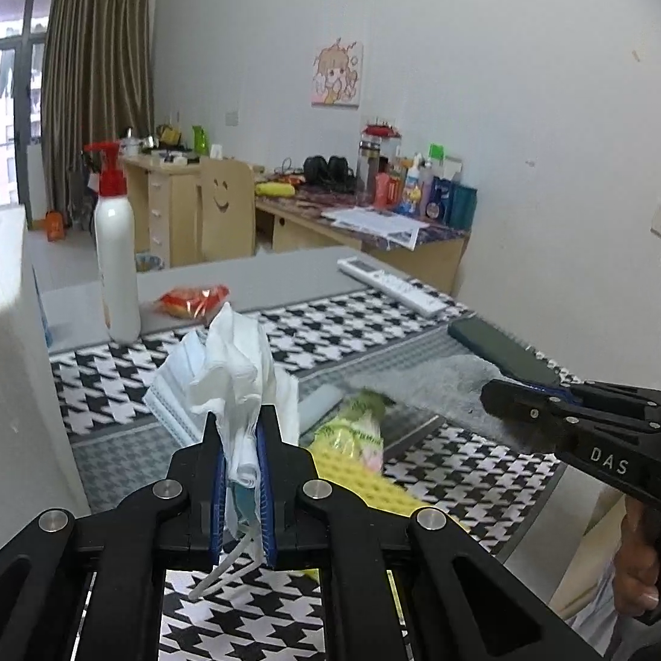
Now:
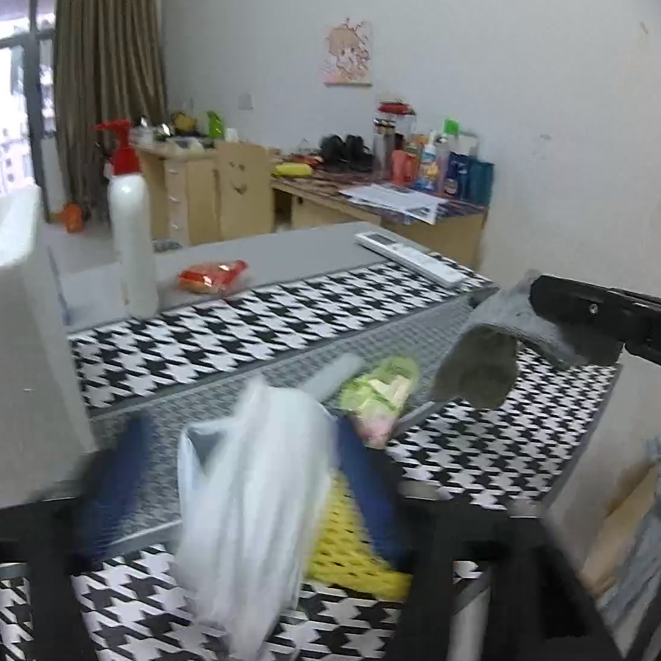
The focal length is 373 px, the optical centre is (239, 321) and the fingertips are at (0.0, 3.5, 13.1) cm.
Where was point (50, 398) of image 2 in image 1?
[36, 440]
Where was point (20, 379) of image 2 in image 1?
[5, 417]
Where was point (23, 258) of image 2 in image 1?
[11, 301]
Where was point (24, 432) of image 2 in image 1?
[10, 468]
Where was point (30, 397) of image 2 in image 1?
[16, 434]
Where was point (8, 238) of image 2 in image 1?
out of view
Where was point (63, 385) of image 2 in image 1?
[48, 421]
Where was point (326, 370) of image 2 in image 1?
[305, 402]
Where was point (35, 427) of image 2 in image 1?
[21, 464]
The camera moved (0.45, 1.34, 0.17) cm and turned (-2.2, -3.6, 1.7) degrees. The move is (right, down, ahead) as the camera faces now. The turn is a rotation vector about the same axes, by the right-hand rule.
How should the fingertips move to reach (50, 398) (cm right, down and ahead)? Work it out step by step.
In image 1: (36, 440)
Lens distortion: too large to triangulate
Depth ≈ 14.2 cm
Right of the camera ≈ -8.1 cm
Down from the camera ≈ 3.3 cm
Offset = (right, down, depth) - fingertips = (-8.1, 3.3, 14.2) - (0.0, 3.5, 13.1) = (-8.1, -0.2, 1.1) cm
Would the fingertips close on that exact spot? no
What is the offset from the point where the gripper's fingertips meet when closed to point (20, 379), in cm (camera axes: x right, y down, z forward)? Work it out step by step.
In image 1: (5, 417)
Lens distortion: too large to triangulate
Depth ≈ 13.0 cm
Right of the camera ≈ -8.8 cm
Down from the camera ≈ 2.3 cm
Offset = (right, down, depth) - fingertips = (-8.8, 2.3, 13.0) - (0.0, 3.5, 13.1) = (-8.8, -1.2, -0.1) cm
Would the fingertips close on that exact spot? no
